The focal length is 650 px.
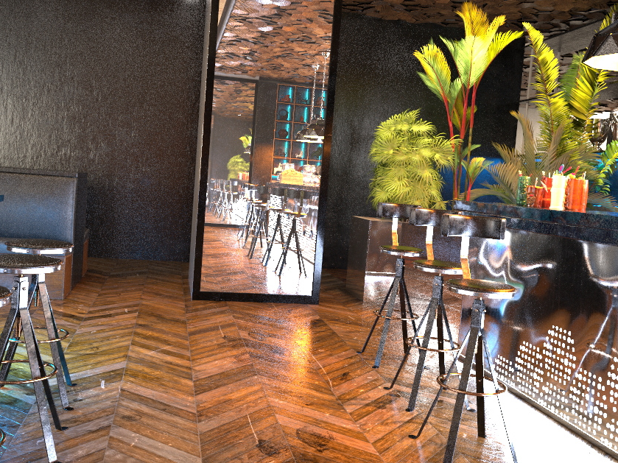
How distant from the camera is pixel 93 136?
28.2 feet

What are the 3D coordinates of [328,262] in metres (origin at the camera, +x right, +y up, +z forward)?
(0.29, -0.45, 9.42)

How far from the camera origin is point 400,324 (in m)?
5.87

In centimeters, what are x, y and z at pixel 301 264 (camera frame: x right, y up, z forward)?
(-7, -33, 652)

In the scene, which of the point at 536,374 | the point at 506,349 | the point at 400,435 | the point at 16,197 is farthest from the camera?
the point at 16,197

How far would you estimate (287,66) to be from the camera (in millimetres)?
6318

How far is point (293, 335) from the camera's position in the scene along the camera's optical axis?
204 inches

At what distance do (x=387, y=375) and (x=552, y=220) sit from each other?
4.80 feet

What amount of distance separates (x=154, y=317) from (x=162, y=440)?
255cm

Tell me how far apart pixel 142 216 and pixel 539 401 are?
630 cm

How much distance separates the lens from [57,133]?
8.51m

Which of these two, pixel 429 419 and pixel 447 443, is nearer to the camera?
pixel 447 443

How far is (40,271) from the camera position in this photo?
2.62 metres

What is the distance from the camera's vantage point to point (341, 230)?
9418 mm

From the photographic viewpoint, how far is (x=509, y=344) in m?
4.15

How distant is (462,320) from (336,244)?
4.70 m

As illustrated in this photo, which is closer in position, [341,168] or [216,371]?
[216,371]

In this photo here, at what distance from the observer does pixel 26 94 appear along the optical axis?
8.39 metres

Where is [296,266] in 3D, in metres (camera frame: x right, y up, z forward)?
(-0.12, -0.35, 6.51)

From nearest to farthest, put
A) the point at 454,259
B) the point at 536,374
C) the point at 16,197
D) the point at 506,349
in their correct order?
the point at 536,374 < the point at 506,349 < the point at 16,197 < the point at 454,259

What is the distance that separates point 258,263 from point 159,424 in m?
3.35

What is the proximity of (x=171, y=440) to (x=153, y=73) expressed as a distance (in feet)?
21.8

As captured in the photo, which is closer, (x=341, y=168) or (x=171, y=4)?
(x=171, y=4)
